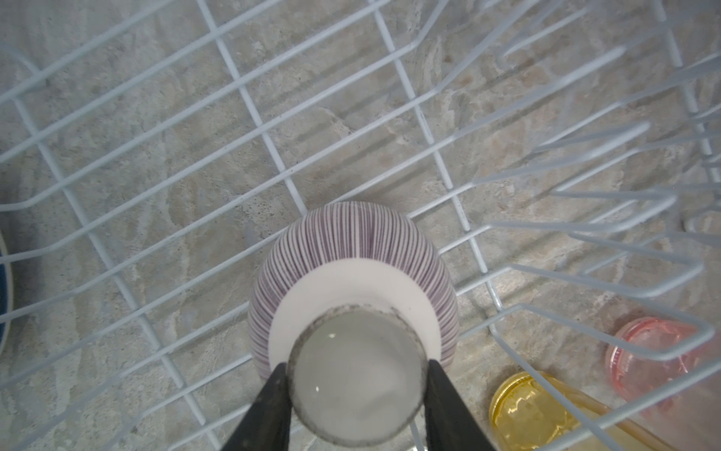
Q: How far do you reckon the point at (x=511, y=264) is from the bowl at (x=351, y=254) in inches?
A: 5.1 in
Q: From where the camera stands, is the point at (x=66, y=293) or the bowl at (x=351, y=254) closer?
A: the bowl at (x=351, y=254)
Q: How much distance separates the camera from the point at (x=69, y=413) in inches?
A: 6.8 in
Q: Need depth of the point at (x=612, y=236) from the camera. In inches, please.
A: 6.9 in
Q: Can you tell me whether the point at (x=422, y=28) or the point at (x=342, y=345) is closer to the camera?
A: the point at (x=342, y=345)
Q: Let me know whether the point at (x=511, y=264) is farther from the camera than 3 in. (yes/no)
A: yes
Q: Find the distance between the point at (x=486, y=92) and the camera. In inches, please.
A: 6.4 in
